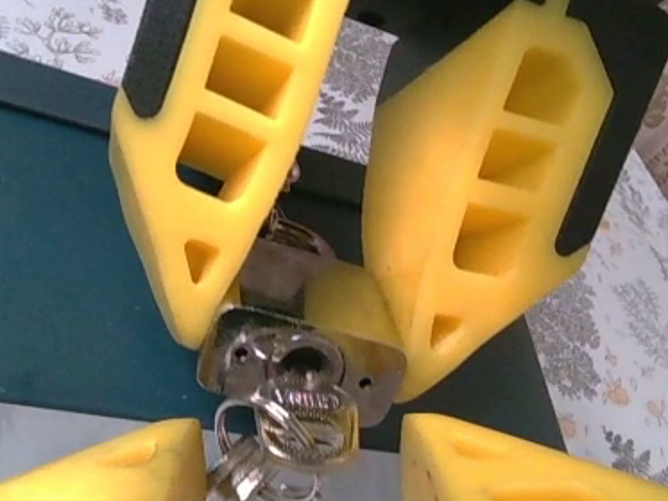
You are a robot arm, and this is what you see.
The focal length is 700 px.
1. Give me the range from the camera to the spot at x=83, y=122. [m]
0.142 m.
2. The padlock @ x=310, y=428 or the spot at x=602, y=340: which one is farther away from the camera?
The spot at x=602, y=340.
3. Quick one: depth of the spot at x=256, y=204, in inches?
3.8 in.
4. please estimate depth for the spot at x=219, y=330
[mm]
99 mm.
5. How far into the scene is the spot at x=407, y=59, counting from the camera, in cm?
13.9 cm.
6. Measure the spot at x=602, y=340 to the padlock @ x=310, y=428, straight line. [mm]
421 mm.
